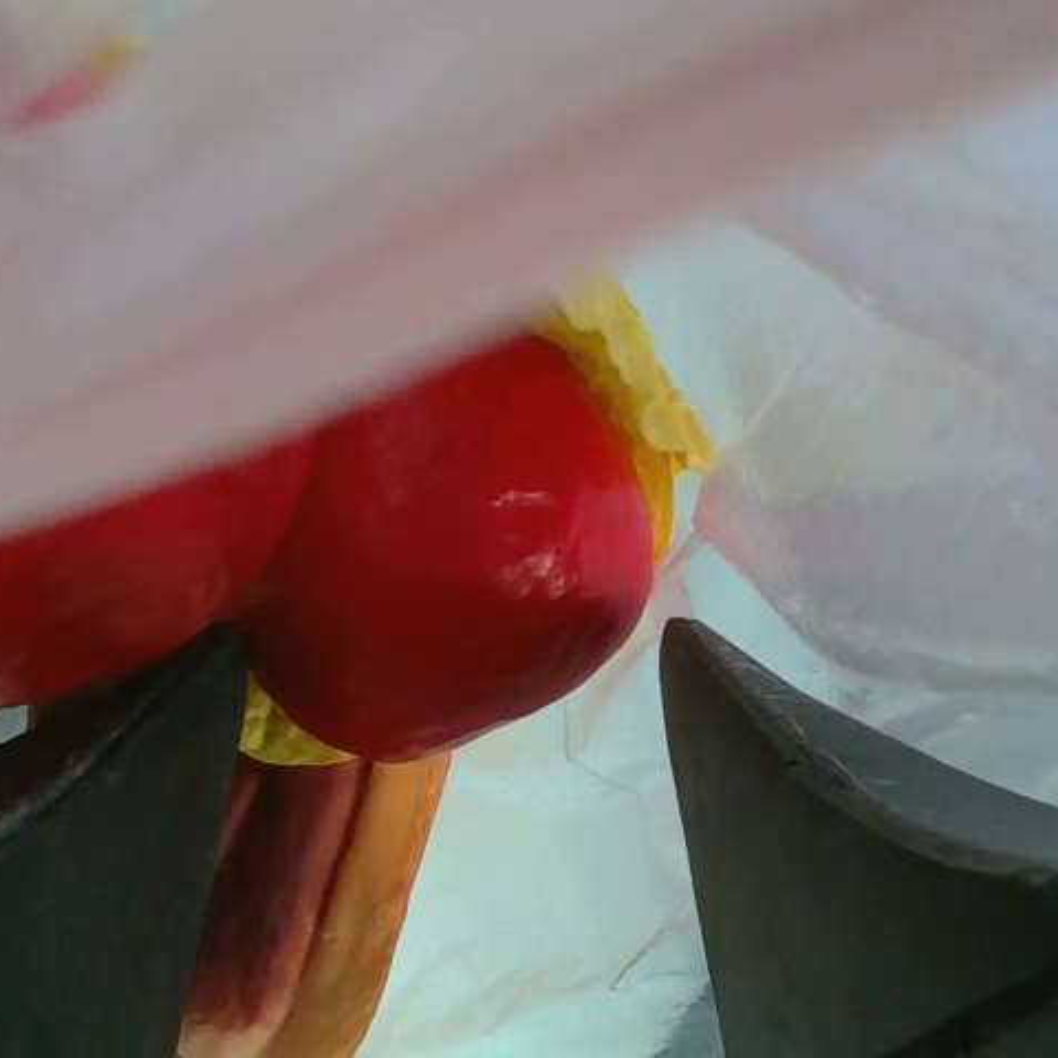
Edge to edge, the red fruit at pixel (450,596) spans 6.1 centimeters.
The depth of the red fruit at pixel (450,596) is 13.0 centimeters.
